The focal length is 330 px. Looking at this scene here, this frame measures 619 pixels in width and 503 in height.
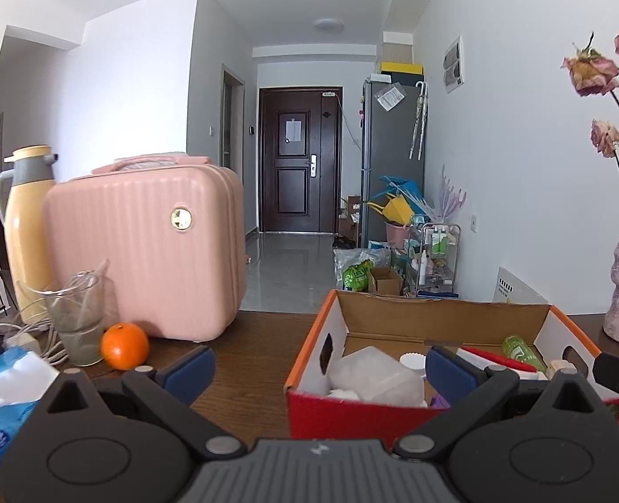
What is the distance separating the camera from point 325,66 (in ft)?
13.510

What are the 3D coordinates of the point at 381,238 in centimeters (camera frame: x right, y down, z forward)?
(63.9, -11.7, 291.3)

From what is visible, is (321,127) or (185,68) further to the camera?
(321,127)

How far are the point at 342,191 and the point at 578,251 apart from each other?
12.904 ft

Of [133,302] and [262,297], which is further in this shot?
[262,297]

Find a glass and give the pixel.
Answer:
[75,322]

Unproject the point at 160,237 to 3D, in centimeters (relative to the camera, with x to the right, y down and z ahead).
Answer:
(-18.1, -1.8, 37.4)

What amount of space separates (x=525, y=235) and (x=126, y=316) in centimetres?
133.8

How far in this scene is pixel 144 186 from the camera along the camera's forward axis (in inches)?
14.07

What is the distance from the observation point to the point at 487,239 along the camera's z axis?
1484 mm

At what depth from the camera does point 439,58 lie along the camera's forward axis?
2.106m

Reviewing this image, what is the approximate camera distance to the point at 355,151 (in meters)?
4.458

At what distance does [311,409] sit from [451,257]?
1.858 metres

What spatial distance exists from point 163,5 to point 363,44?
2.622 m

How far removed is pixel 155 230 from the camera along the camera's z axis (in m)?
0.372

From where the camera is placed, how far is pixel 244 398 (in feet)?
1.056

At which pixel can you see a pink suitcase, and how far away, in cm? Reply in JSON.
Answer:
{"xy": [146, 256], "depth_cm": 38.2}

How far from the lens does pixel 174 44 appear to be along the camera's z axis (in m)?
2.219

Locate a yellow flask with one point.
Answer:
(29, 220)

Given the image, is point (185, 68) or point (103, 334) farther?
point (185, 68)
